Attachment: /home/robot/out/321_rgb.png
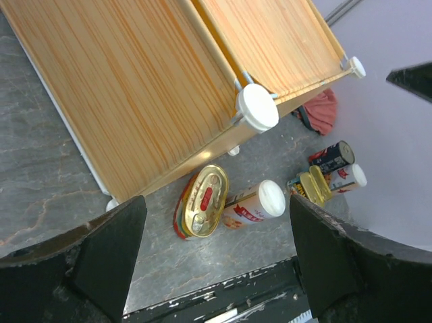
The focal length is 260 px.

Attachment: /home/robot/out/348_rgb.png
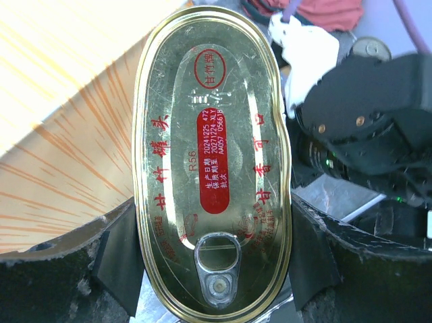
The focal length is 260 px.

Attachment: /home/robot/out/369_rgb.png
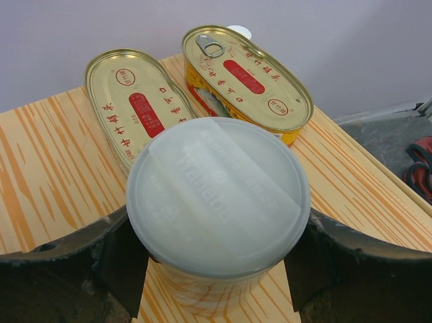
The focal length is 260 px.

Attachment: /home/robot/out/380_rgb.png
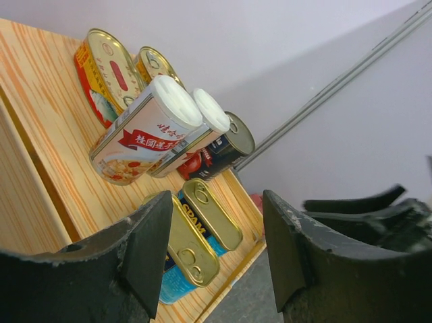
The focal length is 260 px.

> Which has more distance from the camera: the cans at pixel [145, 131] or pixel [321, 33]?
Pixel [321, 33].
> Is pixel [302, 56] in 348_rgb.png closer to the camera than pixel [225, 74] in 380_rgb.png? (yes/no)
Yes.
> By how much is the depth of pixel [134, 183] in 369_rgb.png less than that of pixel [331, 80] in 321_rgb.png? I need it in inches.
9.2 in.
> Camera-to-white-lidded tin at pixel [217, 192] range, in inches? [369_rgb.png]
Roughly 3.6 in.
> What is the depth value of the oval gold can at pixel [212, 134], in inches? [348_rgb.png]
Roughly 4.7 in.
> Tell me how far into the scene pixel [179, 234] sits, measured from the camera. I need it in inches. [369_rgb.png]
Roughly 3.3 in.
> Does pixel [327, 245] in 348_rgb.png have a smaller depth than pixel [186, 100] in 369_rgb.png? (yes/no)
Yes.
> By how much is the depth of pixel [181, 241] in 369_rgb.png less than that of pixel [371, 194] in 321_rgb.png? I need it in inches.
30.9 in.
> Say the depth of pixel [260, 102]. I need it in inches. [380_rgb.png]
Roughly 34.6 in.
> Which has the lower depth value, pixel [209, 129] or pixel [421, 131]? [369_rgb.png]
Pixel [209, 129].
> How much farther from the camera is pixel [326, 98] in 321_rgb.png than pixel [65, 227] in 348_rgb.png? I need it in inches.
25.1 in.
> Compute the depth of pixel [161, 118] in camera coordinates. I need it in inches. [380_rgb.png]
Roughly 9.8 in.
